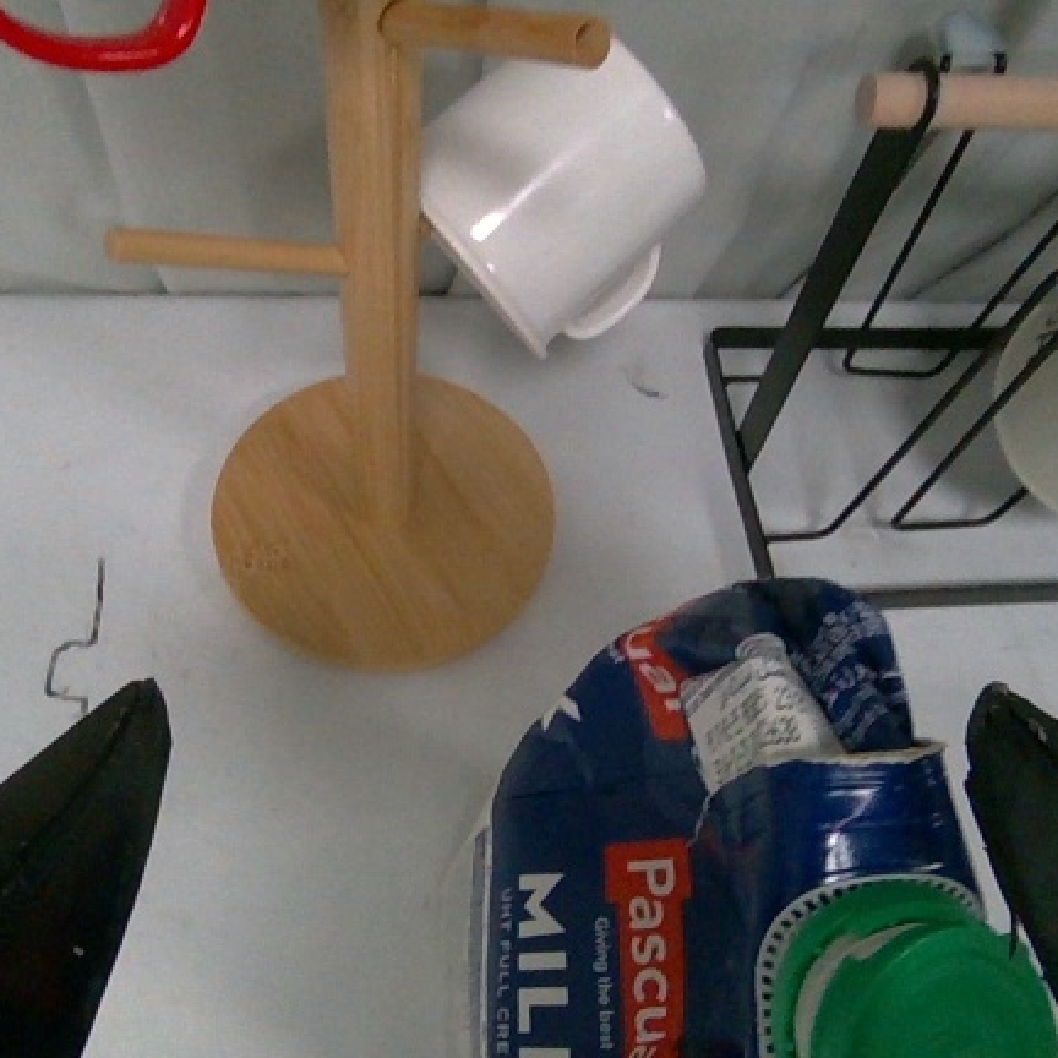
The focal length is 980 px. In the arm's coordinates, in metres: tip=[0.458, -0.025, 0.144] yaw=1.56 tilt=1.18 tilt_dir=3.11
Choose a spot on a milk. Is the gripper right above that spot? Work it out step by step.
Milk: at (728, 860)
Spot straight below the gripper: (460, 949)
Offset right in the picture: about 0.028 m
Offset up in the picture: about -0.008 m (measured in the arm's xy plane; from this camera angle, the point appears above the landing spot)
Picture right, in the arm's axes = (cos(yaw), sin(yaw)) = (cos(1.56), sin(1.56)) = (0.011, 1.000)
Picture up, in the arm's axes = (-sin(yaw), cos(yaw)) = (-1.000, 0.011)
Move = offset right * picture right + offset up * picture up = 0.028 * (0.011, 1.000) + (-0.008) * (-1.000, 0.011) = (0.008, 0.028) m
New position = tip + move = (0.458, -0.025) + (0.008, 0.028) = (0.466, 0.003) m
Distance to move = sqrt(0.008^2 + 0.028^2) = 0.029 m
Lined up (within 0.02 m)? 0.029 >= 0.02, so no
